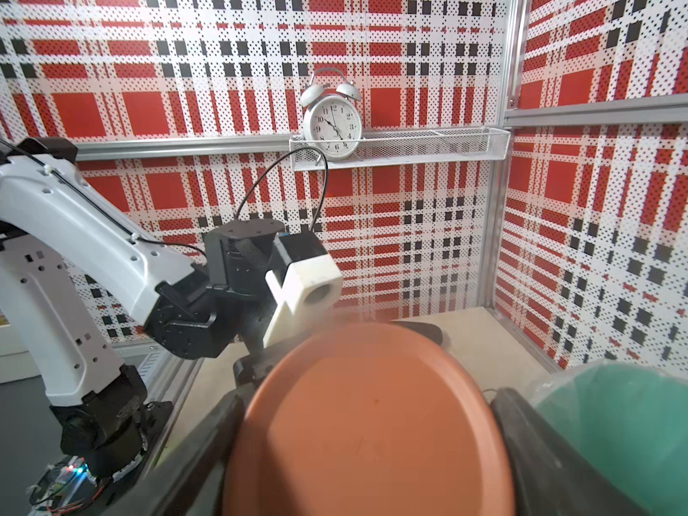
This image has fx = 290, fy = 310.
Prompt: Depth estimate for pixel x=593, y=262, please.
(A) 289 mm
(B) 489 mm
Response: B

Prompt: Pixel x=170, y=385 closer than 1000 mm to the lens?
(A) Yes
(B) No
Response: A

Prompt: How far into the scene is pixel x=74, y=192, counting from the camera?
(A) 296 mm
(B) 610 mm
Response: A

Prompt: Let me check the distance from pixel x=170, y=385 to pixel x=74, y=192.
(A) 441 mm
(B) 710 mm
Response: A

Prompt: Looking at this photo, is pixel x=590, y=378 farther from the camera than pixel x=654, y=326?
(A) No
(B) Yes
Response: A

